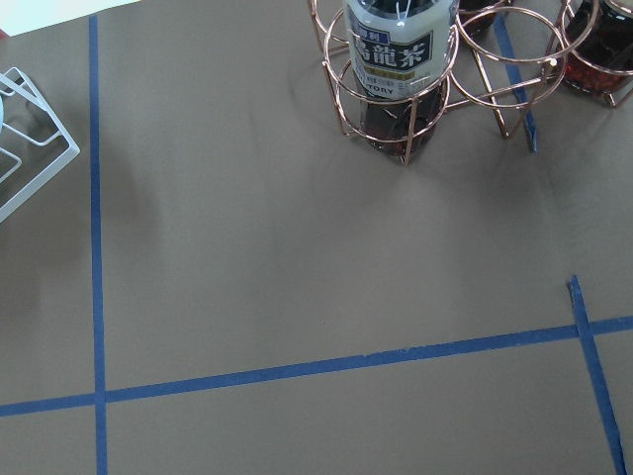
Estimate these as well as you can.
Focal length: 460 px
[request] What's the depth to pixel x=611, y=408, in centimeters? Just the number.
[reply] 33.1
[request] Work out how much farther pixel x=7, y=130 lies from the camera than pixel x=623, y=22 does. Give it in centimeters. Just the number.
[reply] 18.0
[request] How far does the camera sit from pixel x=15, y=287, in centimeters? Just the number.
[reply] 43.9
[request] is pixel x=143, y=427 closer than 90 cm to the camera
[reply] yep
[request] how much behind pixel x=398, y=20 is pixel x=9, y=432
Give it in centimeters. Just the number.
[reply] 17.7
